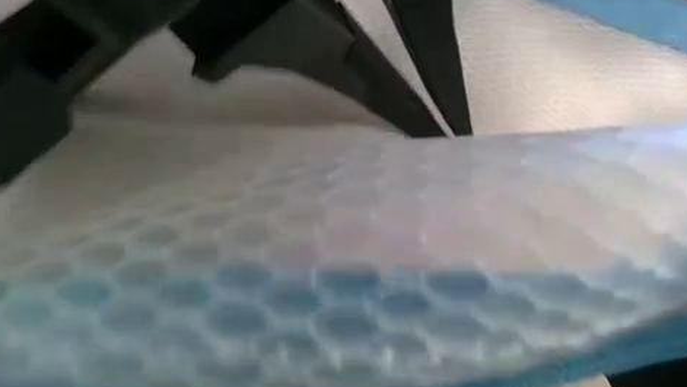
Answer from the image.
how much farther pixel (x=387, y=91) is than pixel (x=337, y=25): 2.1 centimeters.
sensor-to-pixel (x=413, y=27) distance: 13.1 centimeters.
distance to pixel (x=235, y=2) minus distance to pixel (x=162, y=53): -4.5 centimeters.
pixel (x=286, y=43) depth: 12.1 centimeters.
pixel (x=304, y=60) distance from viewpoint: 12.8 centimeters.
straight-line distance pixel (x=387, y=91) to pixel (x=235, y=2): 5.2 centimeters.
